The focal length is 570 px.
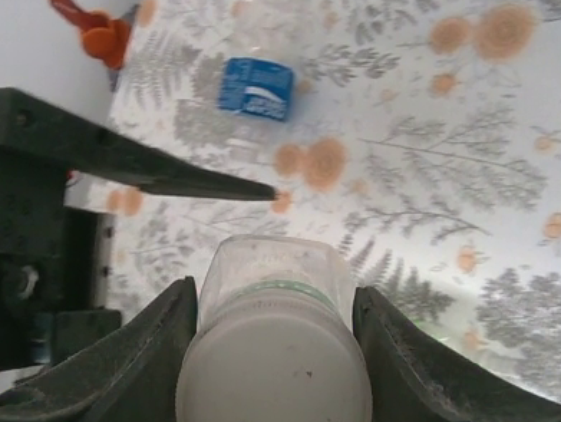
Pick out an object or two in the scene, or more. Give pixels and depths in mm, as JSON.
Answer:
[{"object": "white cap", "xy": [274, 419], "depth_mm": 110}]

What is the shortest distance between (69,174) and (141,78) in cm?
48.3

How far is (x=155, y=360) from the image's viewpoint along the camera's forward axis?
9.7 centimetres

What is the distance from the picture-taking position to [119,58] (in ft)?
2.613

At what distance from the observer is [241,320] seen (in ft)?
0.369

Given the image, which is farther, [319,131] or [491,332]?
[319,131]

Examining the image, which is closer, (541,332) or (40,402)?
(40,402)

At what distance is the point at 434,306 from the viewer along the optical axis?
40.3cm

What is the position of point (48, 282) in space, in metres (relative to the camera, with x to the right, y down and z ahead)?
(-0.103, 0.032, 0.250)

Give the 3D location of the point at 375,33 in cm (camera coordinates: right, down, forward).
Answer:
(7.9, -14.8, 47.2)

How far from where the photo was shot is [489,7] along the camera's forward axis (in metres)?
0.407

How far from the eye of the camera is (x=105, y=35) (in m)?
0.772

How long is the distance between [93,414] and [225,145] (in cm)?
51.9

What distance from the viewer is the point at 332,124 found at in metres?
0.489

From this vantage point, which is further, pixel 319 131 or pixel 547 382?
pixel 319 131

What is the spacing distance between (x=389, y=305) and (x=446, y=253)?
11.54 inches

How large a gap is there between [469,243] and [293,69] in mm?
238

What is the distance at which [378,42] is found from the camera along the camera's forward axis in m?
0.469
